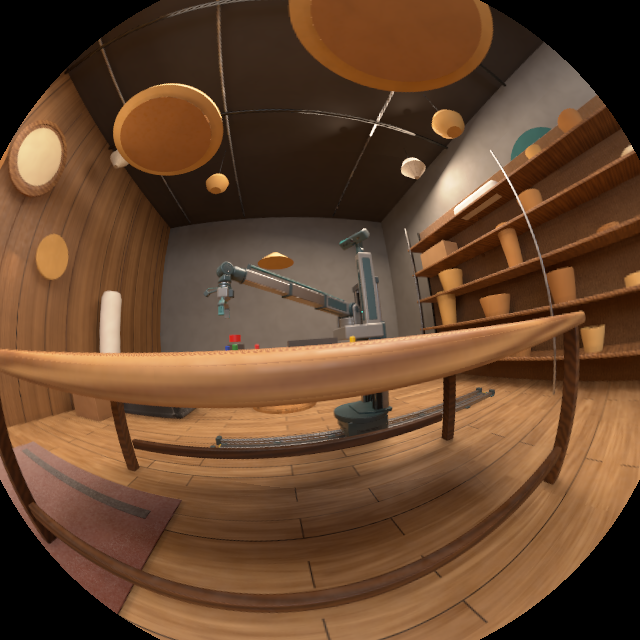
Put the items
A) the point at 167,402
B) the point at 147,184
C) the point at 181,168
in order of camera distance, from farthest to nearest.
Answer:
1. the point at 147,184
2. the point at 181,168
3. the point at 167,402

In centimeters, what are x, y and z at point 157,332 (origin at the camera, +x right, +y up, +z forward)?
(-385.1, -29.6, 409.2)

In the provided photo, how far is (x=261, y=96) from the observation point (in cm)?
173.8

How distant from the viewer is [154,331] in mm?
3955

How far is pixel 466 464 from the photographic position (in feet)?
2.70

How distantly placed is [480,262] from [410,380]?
341.8 centimetres

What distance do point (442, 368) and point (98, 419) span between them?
298.2 centimetres

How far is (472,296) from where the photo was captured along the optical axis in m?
2.78

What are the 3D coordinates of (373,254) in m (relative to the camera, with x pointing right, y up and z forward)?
(1.439, 1.761, 5.493)

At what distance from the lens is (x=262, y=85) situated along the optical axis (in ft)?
5.08

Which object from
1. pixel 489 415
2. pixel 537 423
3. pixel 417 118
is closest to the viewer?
pixel 537 423

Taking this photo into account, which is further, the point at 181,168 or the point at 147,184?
the point at 147,184

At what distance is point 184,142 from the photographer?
1518 millimetres

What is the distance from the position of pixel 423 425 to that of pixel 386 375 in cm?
128.3

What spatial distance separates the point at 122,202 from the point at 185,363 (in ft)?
15.44

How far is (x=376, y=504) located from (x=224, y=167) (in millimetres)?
4848

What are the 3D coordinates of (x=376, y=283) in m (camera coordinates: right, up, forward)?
(0.427, 0.276, 1.577)

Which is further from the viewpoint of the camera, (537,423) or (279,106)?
(279,106)

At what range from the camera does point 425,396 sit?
92.18 inches

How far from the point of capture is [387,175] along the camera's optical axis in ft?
12.08

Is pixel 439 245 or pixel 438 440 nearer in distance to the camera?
pixel 438 440

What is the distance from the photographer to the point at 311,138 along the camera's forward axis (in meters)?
2.70

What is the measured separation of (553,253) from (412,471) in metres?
2.26
